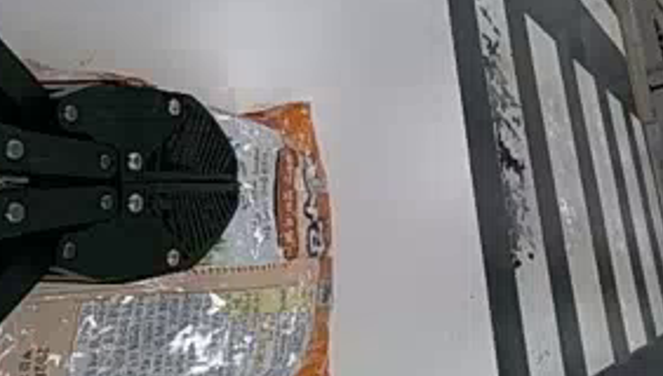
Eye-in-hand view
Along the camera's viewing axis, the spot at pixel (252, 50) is 0.349 metres out.
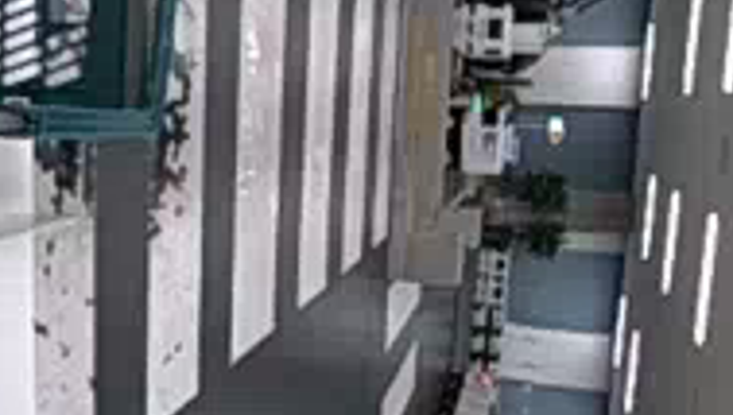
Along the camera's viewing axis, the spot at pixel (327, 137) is 4.441 metres out.
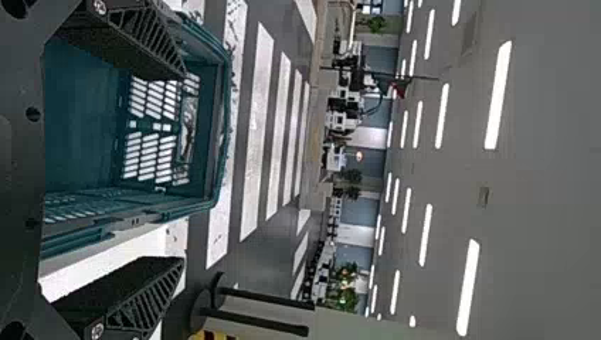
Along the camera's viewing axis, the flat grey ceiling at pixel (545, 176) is 2.631 metres out.
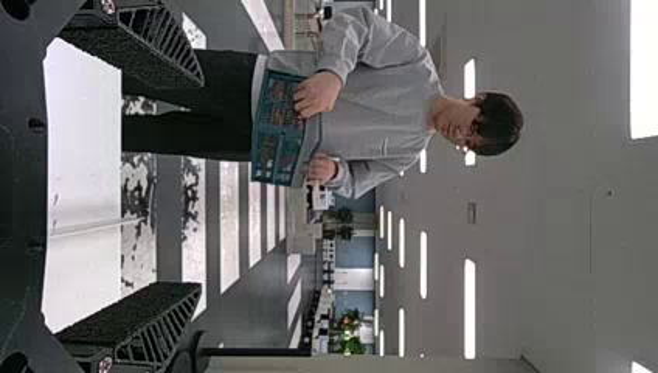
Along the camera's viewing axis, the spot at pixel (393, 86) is 1.419 metres out.
